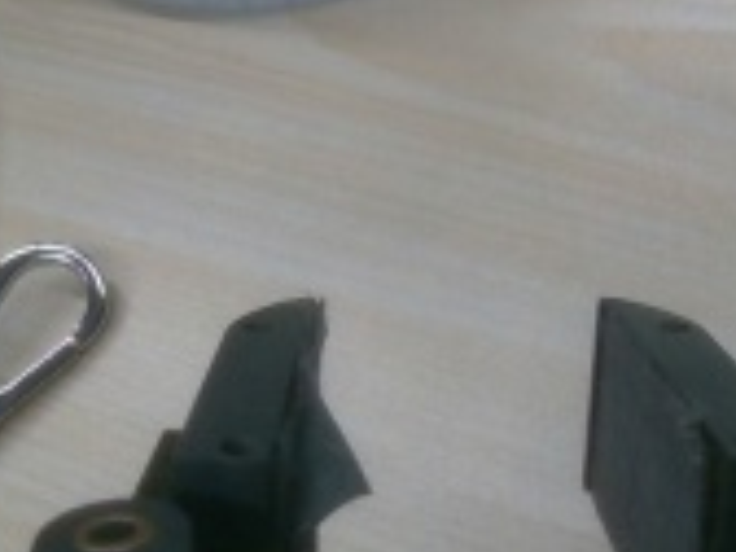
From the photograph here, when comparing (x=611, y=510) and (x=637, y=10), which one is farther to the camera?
(x=637, y=10)

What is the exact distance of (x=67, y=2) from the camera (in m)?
0.219

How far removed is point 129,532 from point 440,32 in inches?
5.55

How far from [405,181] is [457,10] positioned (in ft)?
0.133

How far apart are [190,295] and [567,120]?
0.075m

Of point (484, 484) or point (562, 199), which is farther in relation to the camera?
point (562, 199)

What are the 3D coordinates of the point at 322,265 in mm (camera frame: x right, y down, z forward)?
(-8, -2, 171)

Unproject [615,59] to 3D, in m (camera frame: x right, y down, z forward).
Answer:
(0.046, -0.040, 0.178)

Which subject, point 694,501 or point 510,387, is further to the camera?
point 510,387

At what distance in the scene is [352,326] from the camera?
0.537ft

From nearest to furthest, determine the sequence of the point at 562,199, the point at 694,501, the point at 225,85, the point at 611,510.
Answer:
the point at 694,501 → the point at 611,510 → the point at 562,199 → the point at 225,85

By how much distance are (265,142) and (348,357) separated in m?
0.050

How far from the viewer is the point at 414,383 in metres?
0.156

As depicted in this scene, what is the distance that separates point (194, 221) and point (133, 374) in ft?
0.105

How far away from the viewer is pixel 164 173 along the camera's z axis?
0.620 ft

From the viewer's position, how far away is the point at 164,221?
18.3 centimetres

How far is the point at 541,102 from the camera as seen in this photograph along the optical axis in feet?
0.580

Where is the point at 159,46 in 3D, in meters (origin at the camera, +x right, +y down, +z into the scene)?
(-0.045, -0.049, 0.206)

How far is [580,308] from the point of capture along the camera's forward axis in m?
0.156

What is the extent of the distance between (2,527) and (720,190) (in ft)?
0.440

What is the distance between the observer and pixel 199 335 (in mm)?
170

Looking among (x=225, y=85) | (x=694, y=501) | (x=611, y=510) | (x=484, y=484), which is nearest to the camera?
(x=694, y=501)

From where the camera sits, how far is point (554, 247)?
0.532ft
